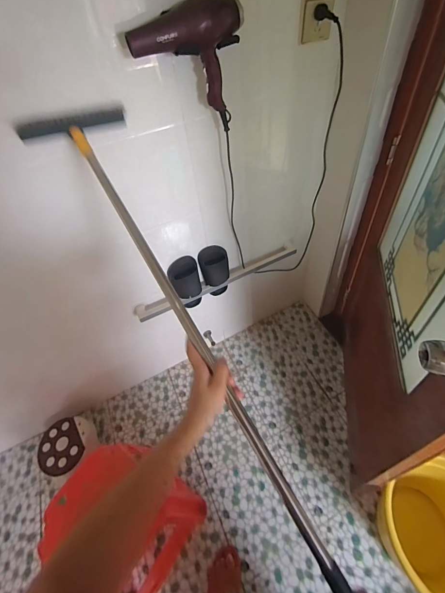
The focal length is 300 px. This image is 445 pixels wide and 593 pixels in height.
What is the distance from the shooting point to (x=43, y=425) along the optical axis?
61.84 inches

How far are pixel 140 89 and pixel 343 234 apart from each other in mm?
1008

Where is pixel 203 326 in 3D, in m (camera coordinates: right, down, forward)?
(-0.094, 0.111, 1.546)

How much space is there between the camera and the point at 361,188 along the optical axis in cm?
104.0

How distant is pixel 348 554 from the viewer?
125.3 cm

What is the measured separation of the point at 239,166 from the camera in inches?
33.94

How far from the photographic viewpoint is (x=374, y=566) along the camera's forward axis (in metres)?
1.23

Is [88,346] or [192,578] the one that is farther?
[88,346]

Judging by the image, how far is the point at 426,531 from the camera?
132.0cm

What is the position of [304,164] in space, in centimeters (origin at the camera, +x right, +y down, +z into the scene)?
(28.7, -47.3, 95.9)

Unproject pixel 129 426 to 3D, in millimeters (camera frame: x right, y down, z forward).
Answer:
(-421, 544, 1537)

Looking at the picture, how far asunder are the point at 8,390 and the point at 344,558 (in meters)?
1.47

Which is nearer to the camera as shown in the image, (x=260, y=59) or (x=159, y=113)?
(x=159, y=113)

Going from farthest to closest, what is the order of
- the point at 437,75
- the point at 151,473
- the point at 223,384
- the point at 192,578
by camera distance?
the point at 192,578 → the point at 437,75 → the point at 223,384 → the point at 151,473

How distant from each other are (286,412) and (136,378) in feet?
2.42

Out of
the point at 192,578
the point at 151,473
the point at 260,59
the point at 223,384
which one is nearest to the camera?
the point at 151,473

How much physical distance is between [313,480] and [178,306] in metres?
1.17

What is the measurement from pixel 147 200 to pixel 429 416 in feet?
2.83

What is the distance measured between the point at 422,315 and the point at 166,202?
71.8 cm

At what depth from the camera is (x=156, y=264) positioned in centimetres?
52.2

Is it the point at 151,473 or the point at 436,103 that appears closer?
the point at 151,473

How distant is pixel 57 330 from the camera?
4.917ft

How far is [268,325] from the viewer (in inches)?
67.93
